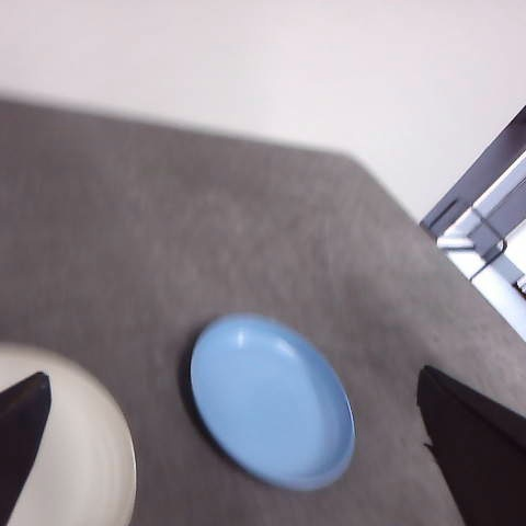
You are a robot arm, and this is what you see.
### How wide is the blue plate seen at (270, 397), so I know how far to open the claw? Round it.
Around 0.20 meters.

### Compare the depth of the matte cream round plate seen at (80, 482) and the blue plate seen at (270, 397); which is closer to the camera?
The matte cream round plate.

